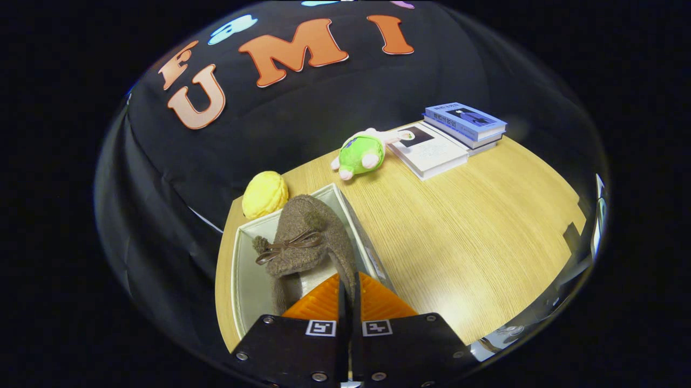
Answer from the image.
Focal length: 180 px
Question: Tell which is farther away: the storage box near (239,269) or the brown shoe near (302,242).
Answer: storage box

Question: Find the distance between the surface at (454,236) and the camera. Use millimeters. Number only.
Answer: 294

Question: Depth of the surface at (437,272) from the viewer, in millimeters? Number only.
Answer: 260

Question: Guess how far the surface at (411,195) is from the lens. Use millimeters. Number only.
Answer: 403

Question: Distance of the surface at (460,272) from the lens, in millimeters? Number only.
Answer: 242

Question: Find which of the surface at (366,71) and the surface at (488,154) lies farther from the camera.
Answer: surface at (366,71)

